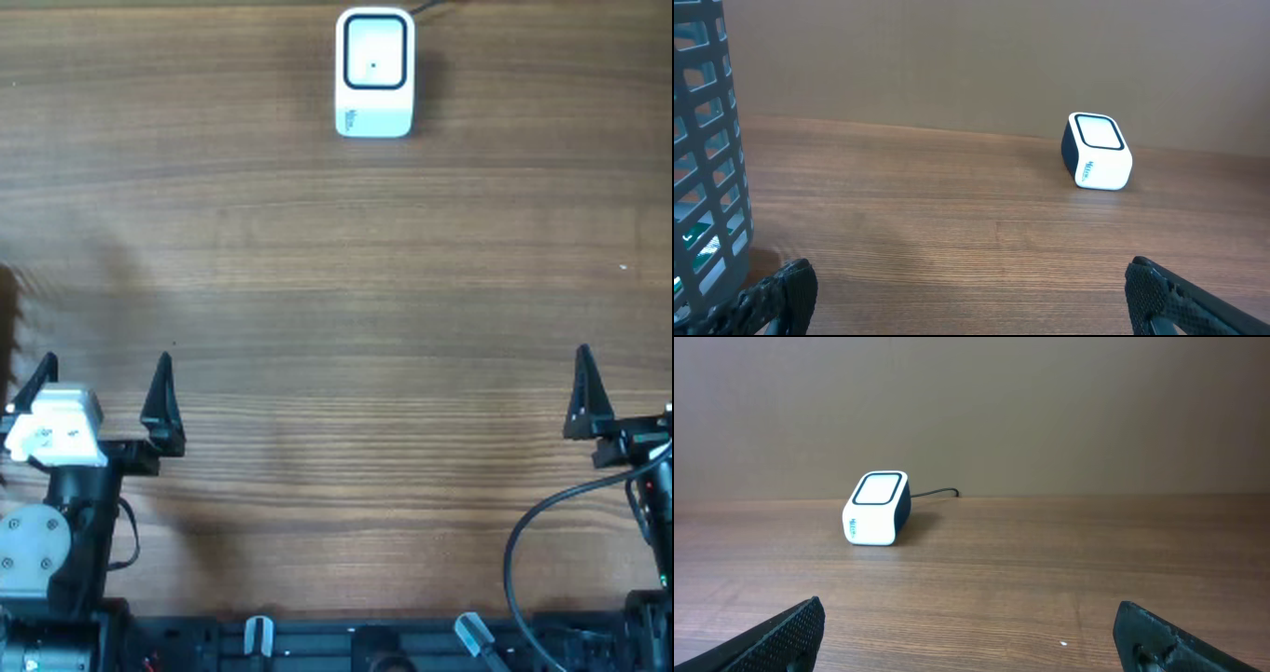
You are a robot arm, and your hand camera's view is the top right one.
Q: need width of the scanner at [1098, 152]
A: 4.3 inches
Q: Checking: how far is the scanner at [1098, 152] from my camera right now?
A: 18.4 inches
